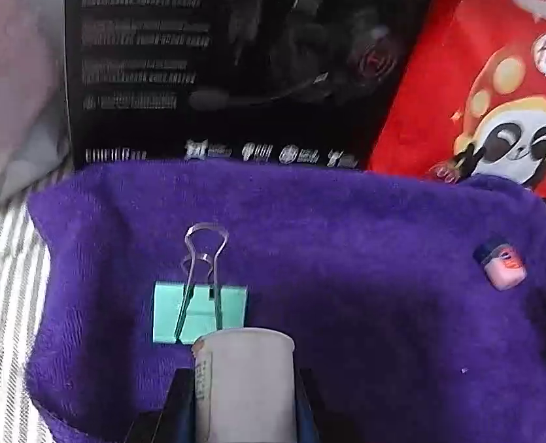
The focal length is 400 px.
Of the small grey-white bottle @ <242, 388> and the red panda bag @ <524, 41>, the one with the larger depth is the red panda bag.
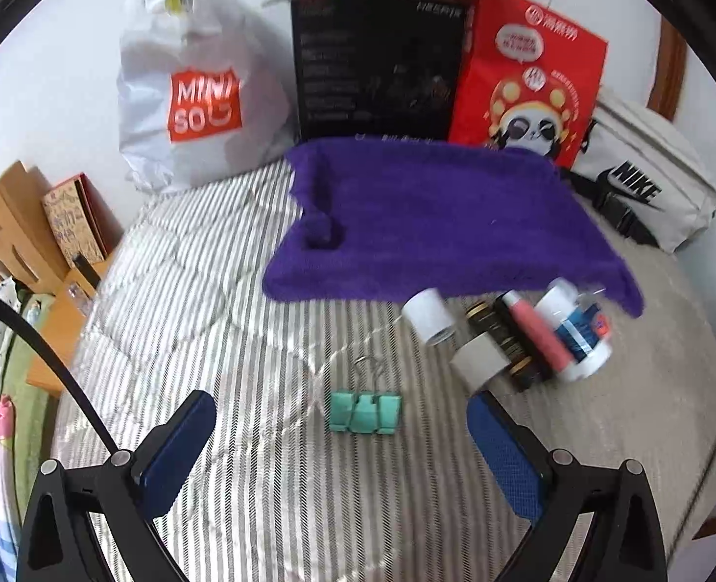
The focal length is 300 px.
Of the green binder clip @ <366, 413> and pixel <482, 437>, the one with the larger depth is the green binder clip @ <366, 413>.
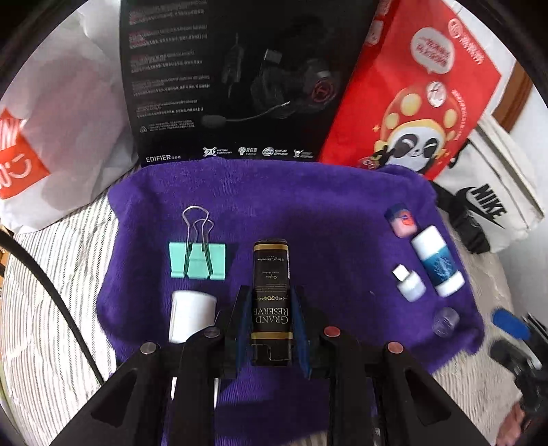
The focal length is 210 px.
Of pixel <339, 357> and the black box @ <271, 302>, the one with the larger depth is the black box @ <271, 302>.
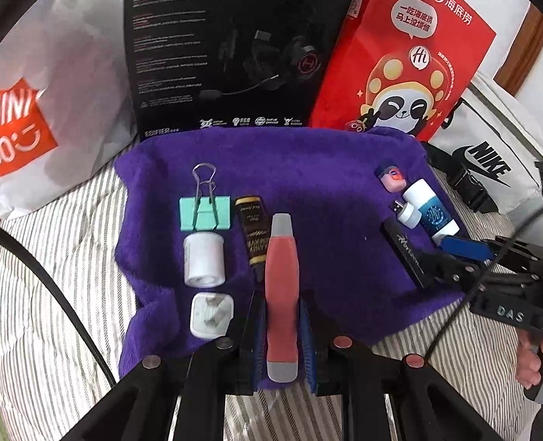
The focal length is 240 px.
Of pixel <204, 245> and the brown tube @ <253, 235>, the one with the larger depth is the brown tube @ <253, 235>.
